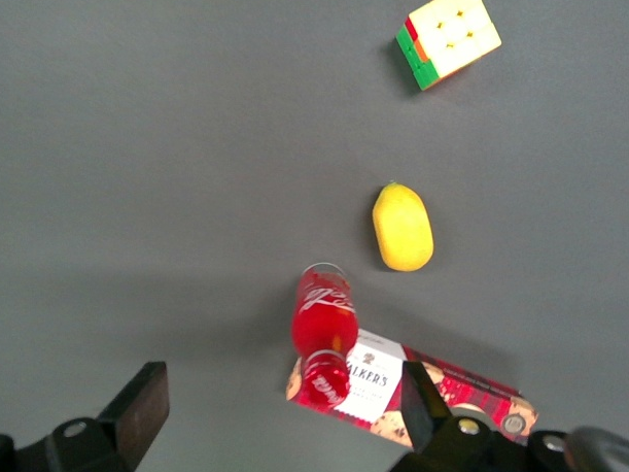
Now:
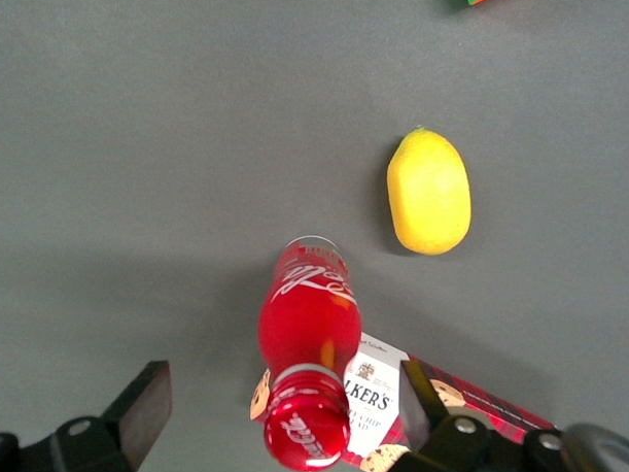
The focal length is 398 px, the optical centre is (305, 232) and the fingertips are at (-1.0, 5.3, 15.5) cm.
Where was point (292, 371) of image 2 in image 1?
[316, 354]
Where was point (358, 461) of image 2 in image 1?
[368, 425]
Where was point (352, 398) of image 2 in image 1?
[360, 378]
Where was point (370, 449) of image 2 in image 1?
[376, 417]
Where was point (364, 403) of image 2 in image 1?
[369, 382]
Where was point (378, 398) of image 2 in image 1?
[379, 378]
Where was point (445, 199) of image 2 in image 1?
[412, 233]
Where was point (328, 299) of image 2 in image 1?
[335, 311]
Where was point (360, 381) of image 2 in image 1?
[365, 366]
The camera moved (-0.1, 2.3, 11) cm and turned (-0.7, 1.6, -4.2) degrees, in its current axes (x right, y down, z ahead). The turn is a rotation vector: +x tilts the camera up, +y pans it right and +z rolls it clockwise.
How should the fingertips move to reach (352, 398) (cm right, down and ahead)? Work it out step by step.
In image 1: (360, 378)
Lens distortion: small
With the camera's turn undone = (360, 378) rotated by (0.7, -1.6, 4.2) degrees = (338, 375)
Parallax in y = 375 - 398 = -23 px
Pixels from centre = 375 - 232 = 143 px
Depth = (focal length * move down - pixels from centre * move ahead) / parallax = (398 * 2.3 - 143 * 11) / (-23) = (915.4 - 1573) / (-23) = -657.6 / (-23) = 28.6 cm
Right of the camera = (x - centre x) * depth / focal length = (352 - 305) * 28.6 / 398 = 3.4 cm
Down from the camera = (y - centre y) * depth / focal length = (398 - 232) * 28.6 / 398 = 11.9 cm
Offset = (right, down, depth) - fingertips = (3.4, 11.9, 28.6) - (-1.0, 5.3, 15.5) = (4.4, 6.6, 13.1) cm
Between the fingers? no
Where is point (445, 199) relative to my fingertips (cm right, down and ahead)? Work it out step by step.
In image 1: (412, 233)
Lens distortion: small
With the camera's turn undone = (412, 233) rotated by (0.7, -1.6, 4.2) degrees = (400, 236)
Parallax in x = 400 - 445 = -45 px
Pixels from centre = 400 - 305 = 95 px
Depth = (focal length * move right - pixels from centre * move ahead) / parallax = (398 * (-0.1) - 95 * 11) / (-45) = (-39.8 - 1045) / (-45) = -1084.8 / (-45) = 24.1 cm
Right of the camera = (x - centre x) * depth / focal length = (445 - 305) * 24.1 / 398 = 8.5 cm
Down from the camera = (y - centre y) * depth / focal length = (199 - 232) * 24.1 / 398 = -2.0 cm
Offset = (right, down, depth) - fingertips = (8.5, -2.0, 24.1) - (-1.0, 5.3, 15.5) = (9.5, -7.3, 8.6) cm
Between the fingers? no
